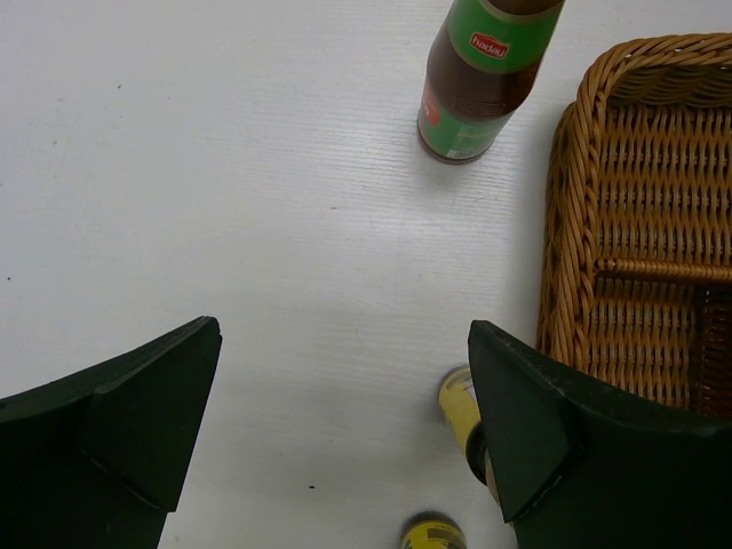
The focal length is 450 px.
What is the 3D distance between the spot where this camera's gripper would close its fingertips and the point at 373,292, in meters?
0.161

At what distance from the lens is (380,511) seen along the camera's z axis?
310 mm

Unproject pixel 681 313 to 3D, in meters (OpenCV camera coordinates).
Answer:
(0.211, 0.023, 0.289)

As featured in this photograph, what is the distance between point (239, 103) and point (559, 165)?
22.0 cm

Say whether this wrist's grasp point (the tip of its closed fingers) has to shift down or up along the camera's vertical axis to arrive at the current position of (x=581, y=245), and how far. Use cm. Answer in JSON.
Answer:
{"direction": "up", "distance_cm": 3.5}

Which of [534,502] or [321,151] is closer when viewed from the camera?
[534,502]

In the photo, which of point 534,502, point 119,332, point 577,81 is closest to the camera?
point 534,502

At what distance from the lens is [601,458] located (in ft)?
0.219

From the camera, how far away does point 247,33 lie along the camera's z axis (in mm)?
316

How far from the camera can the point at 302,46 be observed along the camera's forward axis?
31.3 centimetres

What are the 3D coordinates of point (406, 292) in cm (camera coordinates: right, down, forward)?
(3.4, 0.9, 30.8)

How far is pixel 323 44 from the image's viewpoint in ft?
1.022

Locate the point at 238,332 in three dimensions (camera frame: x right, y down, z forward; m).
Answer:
(-0.084, 0.038, 0.317)

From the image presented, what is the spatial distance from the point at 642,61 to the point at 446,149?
0.365 ft

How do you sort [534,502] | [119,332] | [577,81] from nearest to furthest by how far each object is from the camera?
[534,502] < [577,81] < [119,332]

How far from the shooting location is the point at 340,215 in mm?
311

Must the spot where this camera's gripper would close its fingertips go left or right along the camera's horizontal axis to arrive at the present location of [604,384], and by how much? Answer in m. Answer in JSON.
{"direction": "right", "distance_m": 0.055}

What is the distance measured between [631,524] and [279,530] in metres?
0.305

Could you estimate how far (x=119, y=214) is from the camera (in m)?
0.324

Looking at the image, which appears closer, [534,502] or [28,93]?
[534,502]

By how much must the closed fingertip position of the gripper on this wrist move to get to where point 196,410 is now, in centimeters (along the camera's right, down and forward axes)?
(-4.2, 2.2, -1.8)

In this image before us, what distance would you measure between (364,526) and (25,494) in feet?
0.945

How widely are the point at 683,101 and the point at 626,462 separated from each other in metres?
0.306

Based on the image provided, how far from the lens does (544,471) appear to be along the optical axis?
0.087 meters

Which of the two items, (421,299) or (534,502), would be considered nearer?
(534,502)

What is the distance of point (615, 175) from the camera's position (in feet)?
0.953

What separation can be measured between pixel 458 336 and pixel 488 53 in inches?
7.31
